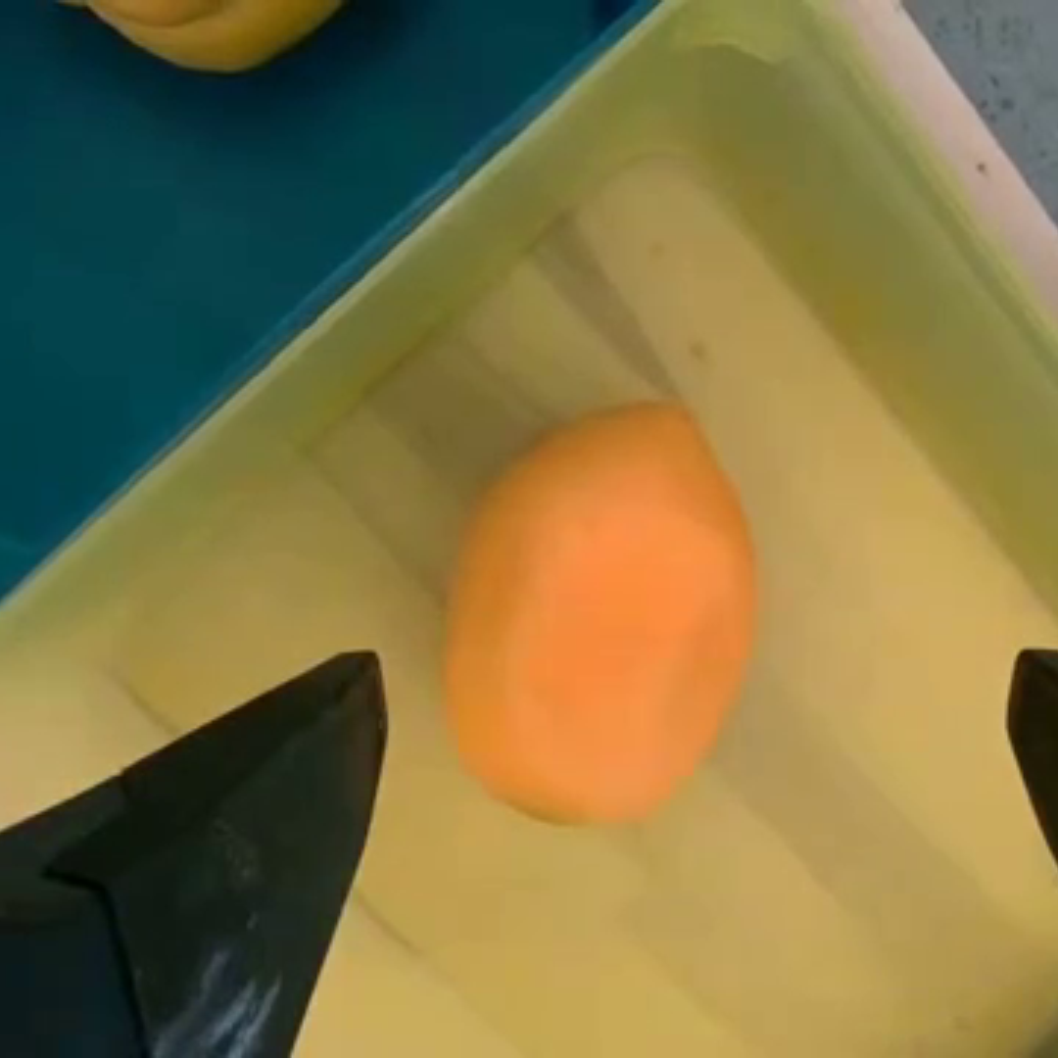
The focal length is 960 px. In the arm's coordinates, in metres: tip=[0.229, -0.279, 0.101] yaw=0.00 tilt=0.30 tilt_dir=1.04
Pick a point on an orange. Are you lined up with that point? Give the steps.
Orange: at (601, 612)
Going straight down, the gripper lands at: (641, 629)
Gap right in the image ≈ -0.006 m
Gap up in the image ≈ 0.003 m
Image right, in the arm's axes = (cos(yaw), sin(yaw)) = (cos(0.00), sin(0.00)) = (1.000, 0.000)
Image up, in the arm's axes = (-sin(yaw), cos(yaw)) = (0.000, 1.000)
Move = gap right × image right + gap up × image up = -0.006 × (1.000, 0.000) + 0.003 × (0.000, 1.000) = (-0.006, 0.003) m
New position = tip + move = (0.229, -0.279) + (-0.006, 0.003) = (0.223, -0.276) m
Distance to move = √((-0.006)² + 0.003²) = 0.007 m
Lined up (within 0.02 m)? 0.007 < 0.02, so yes
